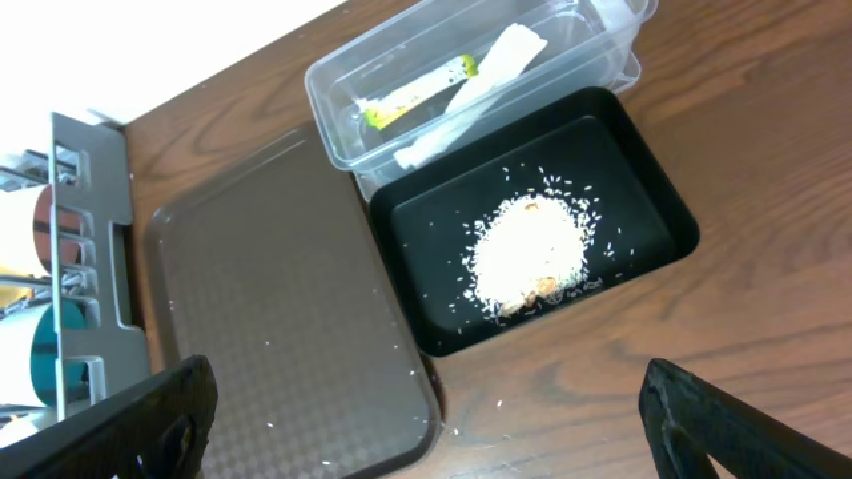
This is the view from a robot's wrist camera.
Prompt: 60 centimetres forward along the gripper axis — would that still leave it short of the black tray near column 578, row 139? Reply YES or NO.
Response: NO

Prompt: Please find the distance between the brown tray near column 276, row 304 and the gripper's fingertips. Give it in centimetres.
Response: 45 centimetres

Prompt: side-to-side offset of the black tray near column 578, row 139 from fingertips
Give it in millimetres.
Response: Right by 161 millimetres

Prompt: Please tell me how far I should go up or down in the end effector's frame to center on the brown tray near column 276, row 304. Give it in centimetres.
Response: Down by 21 centimetres

